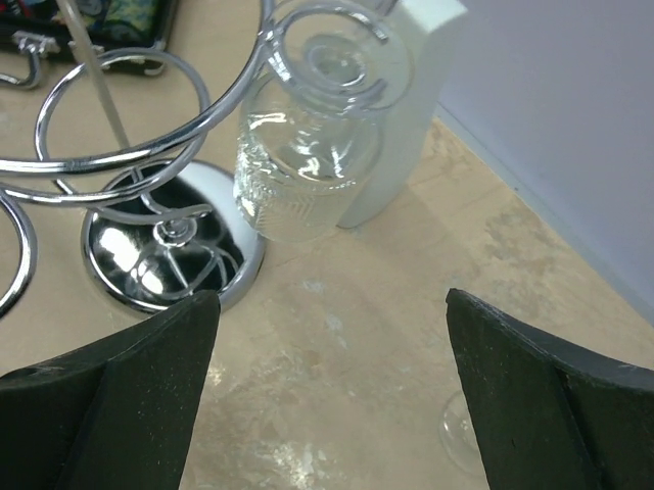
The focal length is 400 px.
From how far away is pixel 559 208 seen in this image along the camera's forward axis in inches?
18.17

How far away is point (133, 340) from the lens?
95 millimetres

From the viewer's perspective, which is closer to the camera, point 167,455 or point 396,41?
point 167,455

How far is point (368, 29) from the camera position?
0.504 ft

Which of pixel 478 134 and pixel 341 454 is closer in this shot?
pixel 341 454

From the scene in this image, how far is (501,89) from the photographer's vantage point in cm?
43.1

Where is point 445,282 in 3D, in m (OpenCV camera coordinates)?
(0.107, 0.030, 0.392)

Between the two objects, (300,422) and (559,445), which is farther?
(300,422)

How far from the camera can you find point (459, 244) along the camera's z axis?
410mm

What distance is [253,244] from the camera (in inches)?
13.46

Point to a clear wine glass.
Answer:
(307, 143)

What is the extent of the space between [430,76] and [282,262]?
0.638ft

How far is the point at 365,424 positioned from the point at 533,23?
0.390 meters

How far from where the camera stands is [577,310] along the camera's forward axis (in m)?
0.415

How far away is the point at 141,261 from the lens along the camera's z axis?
31.5cm

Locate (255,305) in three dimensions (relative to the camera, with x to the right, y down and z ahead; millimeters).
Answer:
(-67, 46, 343)

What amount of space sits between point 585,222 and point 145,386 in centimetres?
49.2

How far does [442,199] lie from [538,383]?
0.360 meters
